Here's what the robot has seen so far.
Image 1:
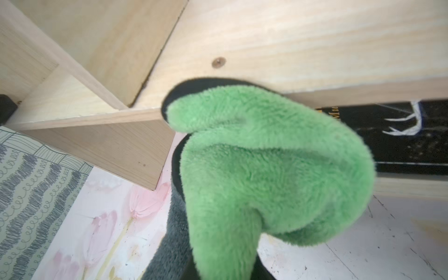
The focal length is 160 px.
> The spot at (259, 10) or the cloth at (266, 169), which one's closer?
cloth at (266, 169)
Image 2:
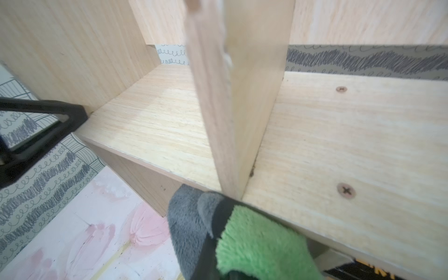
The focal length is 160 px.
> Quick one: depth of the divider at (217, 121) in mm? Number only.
59
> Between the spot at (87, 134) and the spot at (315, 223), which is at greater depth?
spot at (87, 134)
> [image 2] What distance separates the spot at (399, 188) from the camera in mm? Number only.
84
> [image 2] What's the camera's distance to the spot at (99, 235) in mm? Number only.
345
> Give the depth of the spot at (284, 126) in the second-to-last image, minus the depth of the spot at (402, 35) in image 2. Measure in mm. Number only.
-53
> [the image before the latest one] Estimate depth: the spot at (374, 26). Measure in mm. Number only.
70
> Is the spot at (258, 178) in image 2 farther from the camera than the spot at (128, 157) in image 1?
no
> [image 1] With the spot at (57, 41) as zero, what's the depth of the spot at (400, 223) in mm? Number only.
140
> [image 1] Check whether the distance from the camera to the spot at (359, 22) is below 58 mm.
no
